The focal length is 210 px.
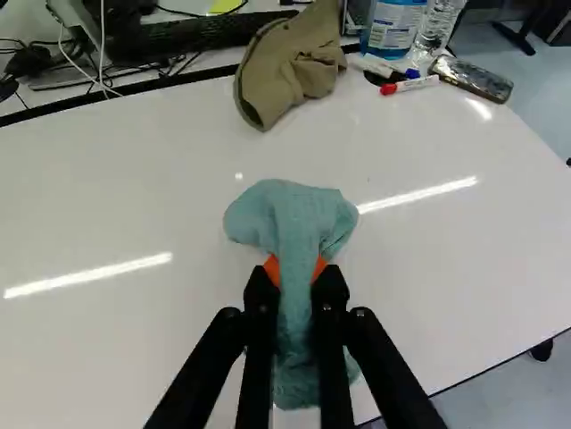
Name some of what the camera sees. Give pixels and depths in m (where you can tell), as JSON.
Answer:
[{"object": "teal-green cloth towel", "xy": [294, 215], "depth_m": 0.136}, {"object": "clear plastic bottle", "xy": [439, 21]}, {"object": "blue label", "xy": [393, 21], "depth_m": 0.404}, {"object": "white rectangular table", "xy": [135, 197], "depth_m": 0.316}, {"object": "crumpled khaki fabric cap", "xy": [290, 67], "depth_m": 0.387}, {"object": "red-capped white marker", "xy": [409, 85], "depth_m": 0.410}]

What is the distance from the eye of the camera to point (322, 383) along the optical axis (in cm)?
8.9

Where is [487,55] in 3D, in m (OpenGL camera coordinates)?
(1.772, 1.522, -1.863)

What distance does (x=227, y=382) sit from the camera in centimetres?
21.7

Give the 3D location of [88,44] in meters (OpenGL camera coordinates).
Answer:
(-0.404, 0.351, -0.397)

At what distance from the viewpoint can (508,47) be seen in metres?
1.937

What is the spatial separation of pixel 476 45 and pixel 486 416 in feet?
9.447

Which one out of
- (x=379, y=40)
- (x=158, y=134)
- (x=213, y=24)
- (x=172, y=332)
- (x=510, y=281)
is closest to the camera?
(x=172, y=332)

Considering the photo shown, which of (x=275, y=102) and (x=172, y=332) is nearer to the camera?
(x=172, y=332)

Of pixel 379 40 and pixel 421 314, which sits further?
pixel 379 40

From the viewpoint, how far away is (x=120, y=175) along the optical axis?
334 millimetres

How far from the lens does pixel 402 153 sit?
35.2 cm

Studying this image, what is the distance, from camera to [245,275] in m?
0.266

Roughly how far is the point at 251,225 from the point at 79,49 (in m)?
0.568

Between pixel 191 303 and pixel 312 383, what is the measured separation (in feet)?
0.634

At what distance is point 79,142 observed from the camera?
0.363 m

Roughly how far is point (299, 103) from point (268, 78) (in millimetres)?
72

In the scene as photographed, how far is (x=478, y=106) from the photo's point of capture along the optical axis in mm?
401
